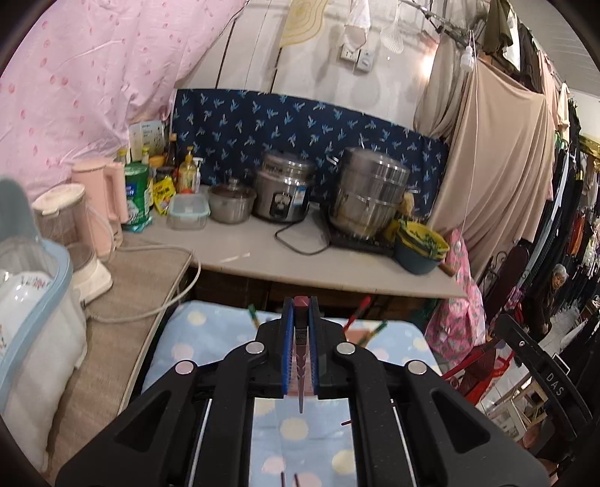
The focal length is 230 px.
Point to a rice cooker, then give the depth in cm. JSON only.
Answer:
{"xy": [283, 191], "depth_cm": 84.1}

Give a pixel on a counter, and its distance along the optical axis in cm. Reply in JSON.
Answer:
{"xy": [262, 259], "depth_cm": 69.7}

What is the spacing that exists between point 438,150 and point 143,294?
1.40 m

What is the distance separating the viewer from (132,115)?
0.63 metres

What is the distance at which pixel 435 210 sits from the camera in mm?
1075

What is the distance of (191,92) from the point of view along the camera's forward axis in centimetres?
84.4

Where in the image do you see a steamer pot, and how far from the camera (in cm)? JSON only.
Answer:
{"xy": [369, 191], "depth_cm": 77.5}

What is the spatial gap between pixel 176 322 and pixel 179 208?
41.5 cm

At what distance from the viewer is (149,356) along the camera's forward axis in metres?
0.37

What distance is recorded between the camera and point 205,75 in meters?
0.88

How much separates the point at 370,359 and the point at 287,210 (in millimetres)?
829

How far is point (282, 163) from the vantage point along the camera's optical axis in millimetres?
809

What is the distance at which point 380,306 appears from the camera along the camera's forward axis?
93.5 centimetres

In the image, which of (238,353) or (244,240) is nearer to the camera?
(238,353)

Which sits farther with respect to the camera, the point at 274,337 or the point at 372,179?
the point at 372,179

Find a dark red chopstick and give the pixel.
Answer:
[300,360]

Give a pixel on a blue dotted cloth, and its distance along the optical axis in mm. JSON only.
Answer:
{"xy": [195, 337], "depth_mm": 436}

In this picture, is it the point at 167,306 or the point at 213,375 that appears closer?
the point at 213,375

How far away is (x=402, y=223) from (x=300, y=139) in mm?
597

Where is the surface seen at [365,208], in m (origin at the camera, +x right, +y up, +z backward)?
(0.230, 0.123, -0.797)

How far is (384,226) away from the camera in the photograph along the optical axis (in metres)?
0.88

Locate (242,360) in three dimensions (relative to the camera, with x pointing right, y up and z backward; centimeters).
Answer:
(-2.0, -4.0, -7.0)
